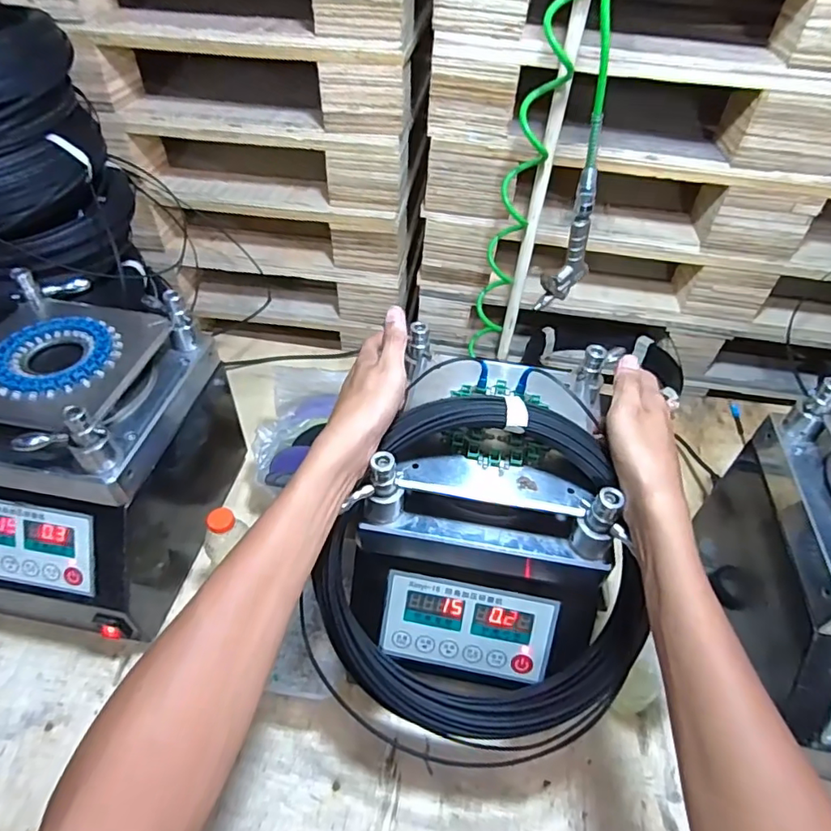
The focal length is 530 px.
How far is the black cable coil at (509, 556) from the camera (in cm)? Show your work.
Edge pixels: (481, 394), (481, 740)
Physical size ≈ 29.8 cm
Size in the image = 740 - 394 = 346 px
Depth = focal length × physical size / size in the image = 530 × 29.8 / 346 = 45.6 cm
